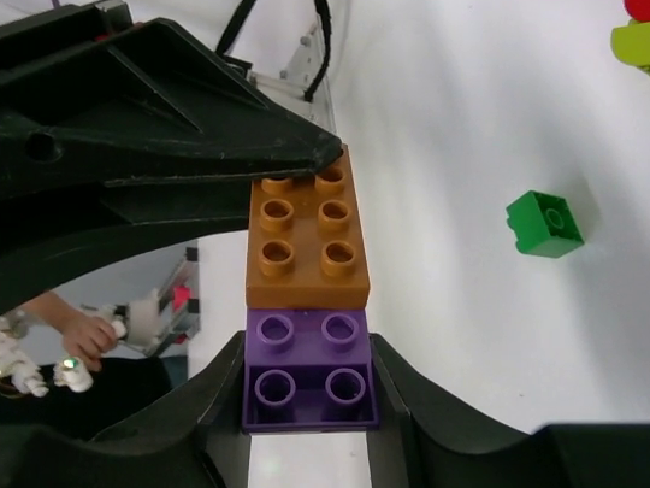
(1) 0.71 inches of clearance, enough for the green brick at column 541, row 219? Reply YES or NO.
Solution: NO
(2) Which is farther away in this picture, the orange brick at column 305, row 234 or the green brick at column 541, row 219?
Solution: The green brick
